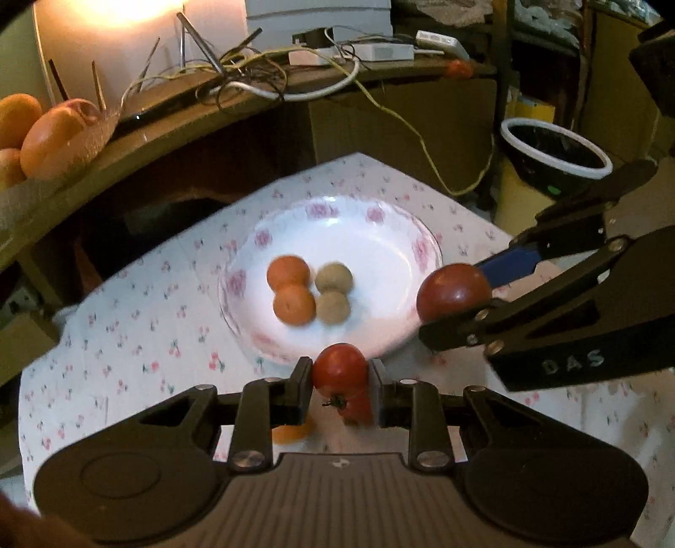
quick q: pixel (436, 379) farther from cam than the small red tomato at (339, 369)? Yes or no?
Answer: yes
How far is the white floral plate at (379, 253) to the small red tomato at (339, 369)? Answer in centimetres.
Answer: 16.1 centimetres
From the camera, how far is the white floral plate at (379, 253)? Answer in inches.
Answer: 11.0 inches
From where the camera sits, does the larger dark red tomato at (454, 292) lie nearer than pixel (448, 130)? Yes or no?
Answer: yes
